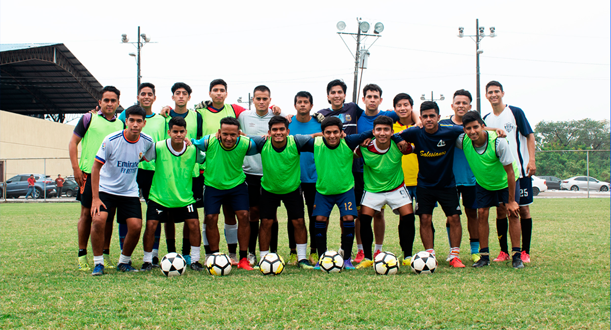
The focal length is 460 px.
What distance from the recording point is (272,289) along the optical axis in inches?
159

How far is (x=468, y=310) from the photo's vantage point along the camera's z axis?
3.32 metres

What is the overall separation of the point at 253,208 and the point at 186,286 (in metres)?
1.64

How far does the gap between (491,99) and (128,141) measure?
4.30 meters

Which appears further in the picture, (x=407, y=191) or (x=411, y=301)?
(x=407, y=191)

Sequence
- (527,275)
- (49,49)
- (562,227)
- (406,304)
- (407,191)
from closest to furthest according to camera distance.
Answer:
1. (406,304)
2. (527,275)
3. (407,191)
4. (562,227)
5. (49,49)

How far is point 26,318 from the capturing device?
129 inches

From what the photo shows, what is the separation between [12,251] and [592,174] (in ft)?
73.7

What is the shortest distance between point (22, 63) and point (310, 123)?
3563 centimetres

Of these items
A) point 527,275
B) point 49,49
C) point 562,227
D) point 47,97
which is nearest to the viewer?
point 527,275

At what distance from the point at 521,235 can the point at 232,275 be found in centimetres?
377

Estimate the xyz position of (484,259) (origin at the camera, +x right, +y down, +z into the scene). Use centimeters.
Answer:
(204, 108, 520)

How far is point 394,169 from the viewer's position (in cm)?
530

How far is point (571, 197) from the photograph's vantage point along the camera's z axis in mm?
20844

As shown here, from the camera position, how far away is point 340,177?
205 inches

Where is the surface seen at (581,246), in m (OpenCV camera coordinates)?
(3.88, 1.15, 6.43)

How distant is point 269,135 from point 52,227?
23.5ft

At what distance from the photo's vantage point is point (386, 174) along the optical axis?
5.29 m

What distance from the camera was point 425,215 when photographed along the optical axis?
17.2ft

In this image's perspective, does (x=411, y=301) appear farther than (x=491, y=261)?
No

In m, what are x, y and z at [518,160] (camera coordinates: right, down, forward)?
(2.57, -0.06, 5.52)

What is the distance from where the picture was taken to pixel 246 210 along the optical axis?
208 inches

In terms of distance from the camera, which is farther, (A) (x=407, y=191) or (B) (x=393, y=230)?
(B) (x=393, y=230)
